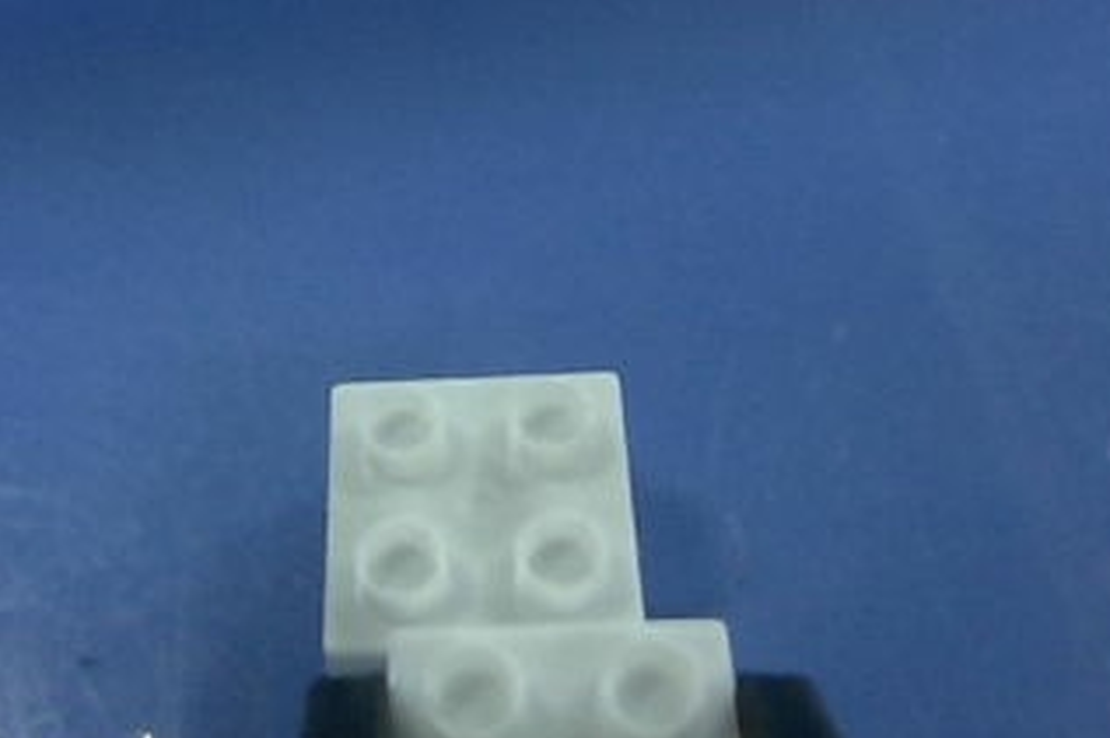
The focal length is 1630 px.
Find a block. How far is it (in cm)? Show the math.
Pixel: (477, 498)
Endpoints: (331, 528), (631, 513)
Span in the image = sqrt((631 - 331)**2 + (528 - 513)**2) = 300 px
Physical span ~ 3.2 cm
Depth = focal length * physical span / span in the image = 1630 * 3.2 / 300 = 17.4 cm
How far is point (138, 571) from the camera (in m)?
0.192
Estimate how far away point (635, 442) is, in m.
0.201
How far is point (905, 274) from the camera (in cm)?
21.5
